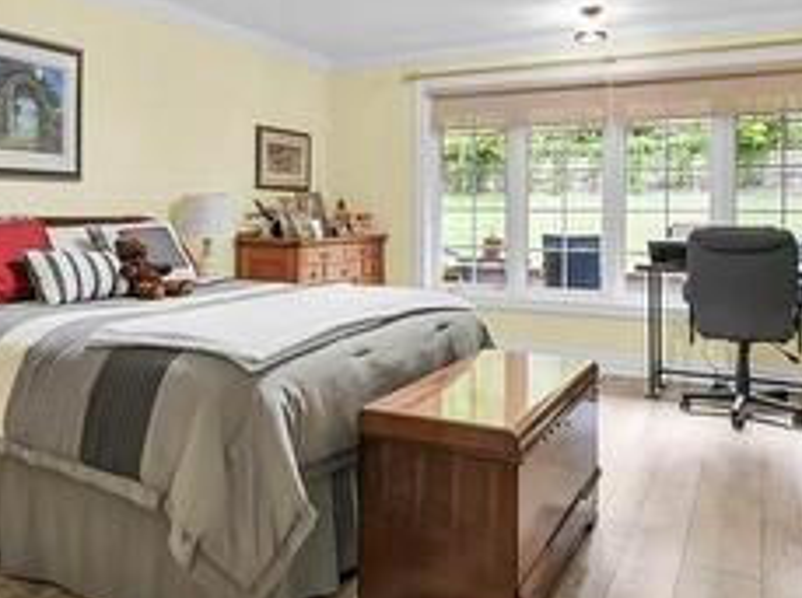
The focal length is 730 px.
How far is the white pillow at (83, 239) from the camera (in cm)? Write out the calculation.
Edges: (48, 233), (117, 236)
Physical size: about 32.2 cm
Size in the image = sqrt((117 - 48)^2 + (236 - 233)^2) = 69 px
Depth = focal length * physical size / size in the image = 730 * 32.2 / 69 = 340.7 cm
